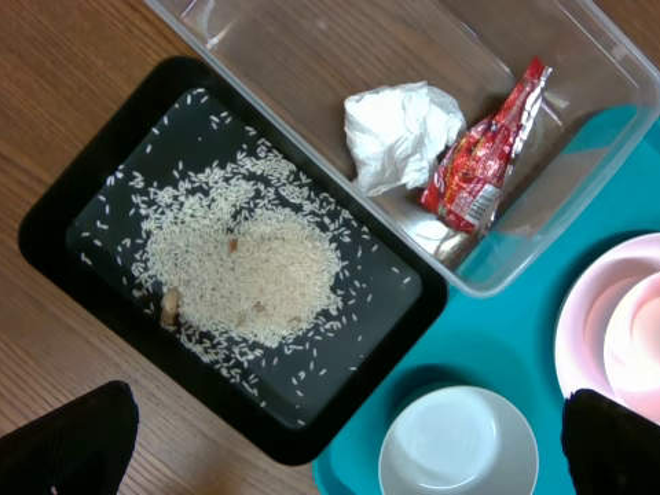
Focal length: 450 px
The 3D distance between the spot at column 103, row 425 and the spot at column 6, row 256 comes to 352 millimetres.
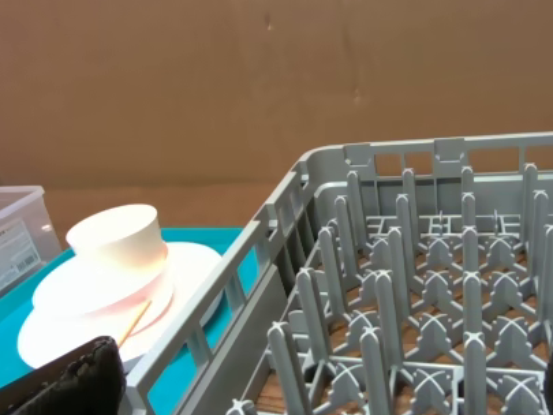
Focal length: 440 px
The 3D distance between the spot at column 358, row 111 and the spot at column 47, row 63 comes to 519 millimetres.
